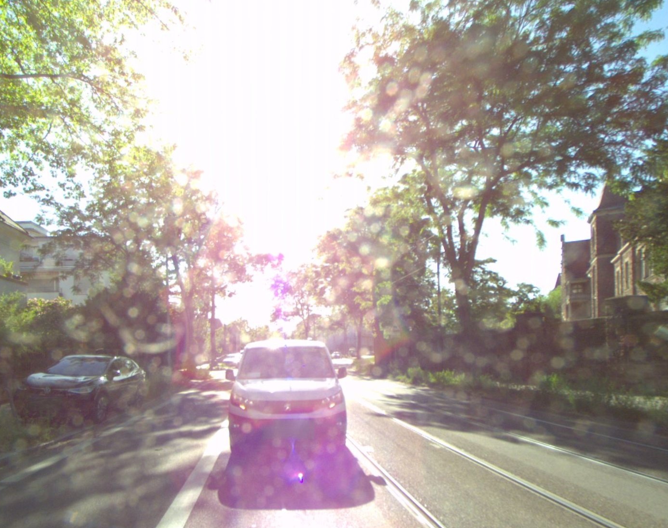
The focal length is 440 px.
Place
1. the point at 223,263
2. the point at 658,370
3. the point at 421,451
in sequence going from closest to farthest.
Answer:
1. the point at 421,451
2. the point at 658,370
3. the point at 223,263

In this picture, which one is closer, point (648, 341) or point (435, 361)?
point (648, 341)

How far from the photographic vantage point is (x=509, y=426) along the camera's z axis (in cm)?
938

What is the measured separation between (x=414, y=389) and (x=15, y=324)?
1693cm

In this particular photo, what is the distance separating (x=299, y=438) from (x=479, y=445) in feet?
11.6

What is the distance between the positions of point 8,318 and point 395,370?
1898 centimetres

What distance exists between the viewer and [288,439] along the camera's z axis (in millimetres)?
5432

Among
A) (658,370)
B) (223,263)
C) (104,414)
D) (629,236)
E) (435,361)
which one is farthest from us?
(223,263)

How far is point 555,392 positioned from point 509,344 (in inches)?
338

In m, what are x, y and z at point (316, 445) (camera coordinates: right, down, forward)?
(-0.26, 2.51, 5.75)

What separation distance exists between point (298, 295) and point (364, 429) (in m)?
67.7

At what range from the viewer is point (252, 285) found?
126 feet

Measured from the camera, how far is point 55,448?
23.1ft

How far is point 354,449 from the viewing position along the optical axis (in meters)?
7.07

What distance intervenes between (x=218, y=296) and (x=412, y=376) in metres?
29.5

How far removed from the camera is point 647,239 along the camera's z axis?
17100mm

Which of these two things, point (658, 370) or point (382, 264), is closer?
point (658, 370)

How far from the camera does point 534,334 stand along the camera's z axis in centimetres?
1780

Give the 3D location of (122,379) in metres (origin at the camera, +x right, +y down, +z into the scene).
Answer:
(-5.74, 3.04, 10.89)

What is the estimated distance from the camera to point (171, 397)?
16397 millimetres

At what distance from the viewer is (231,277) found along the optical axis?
3956 centimetres

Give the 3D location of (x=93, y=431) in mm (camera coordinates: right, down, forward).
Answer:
(-5507, 3724, 8869)

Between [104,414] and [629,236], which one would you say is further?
[629,236]
